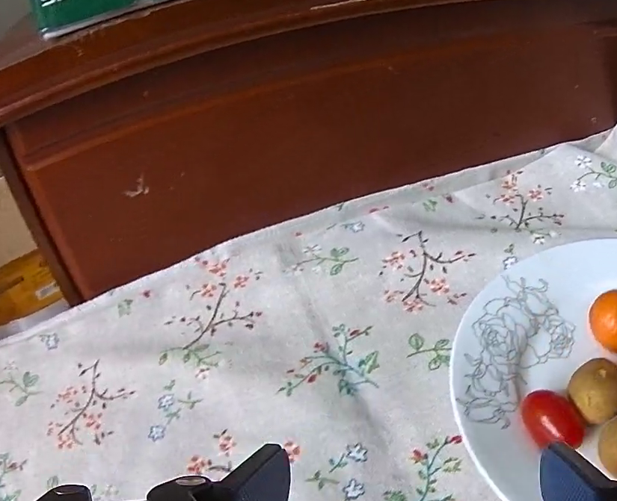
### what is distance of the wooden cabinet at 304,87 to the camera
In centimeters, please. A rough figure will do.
Looking through the camera, the wooden cabinet at 304,87 is about 31 cm away.

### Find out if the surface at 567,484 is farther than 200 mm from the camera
no

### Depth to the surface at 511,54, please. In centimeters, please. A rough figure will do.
The camera sees the surface at 511,54 at a depth of 32 cm.

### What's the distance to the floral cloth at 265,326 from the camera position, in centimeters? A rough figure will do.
The camera is separated from the floral cloth at 265,326 by 30 cm.

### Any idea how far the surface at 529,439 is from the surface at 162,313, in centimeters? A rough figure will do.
Going straight from the surface at 529,439 to the surface at 162,313 covers 22 cm.

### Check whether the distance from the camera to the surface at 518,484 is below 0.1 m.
no

